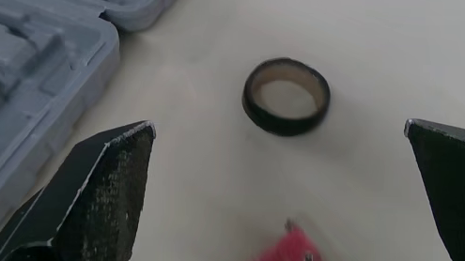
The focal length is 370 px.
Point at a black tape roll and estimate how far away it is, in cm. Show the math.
Position in the image: (281, 69)
Opposite edges: (248, 79), (324, 116)
Span in pixels = sqrt((324 - 248)^2 + (116 - 79)^2) = 85 px
True span ≈ 4.2 cm
Distance = focal length * true span / span in pixels = 370 * 4.2 / 85 = 18.3 cm
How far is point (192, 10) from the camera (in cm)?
22.7
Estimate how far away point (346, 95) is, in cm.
20.0
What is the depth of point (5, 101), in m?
0.169
